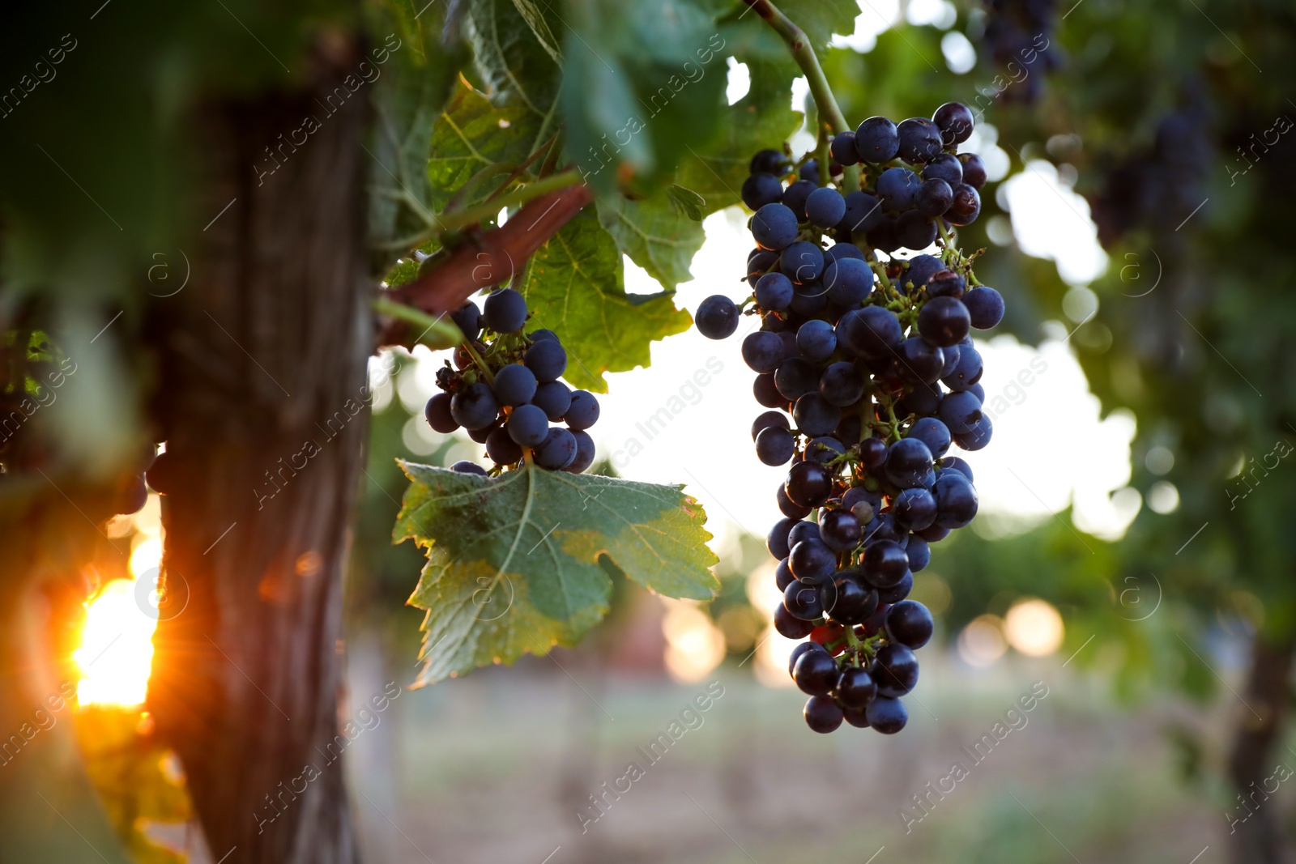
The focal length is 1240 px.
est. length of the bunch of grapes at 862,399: 0.197m
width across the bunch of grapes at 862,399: 0.094m
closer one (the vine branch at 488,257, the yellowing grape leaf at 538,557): the vine branch
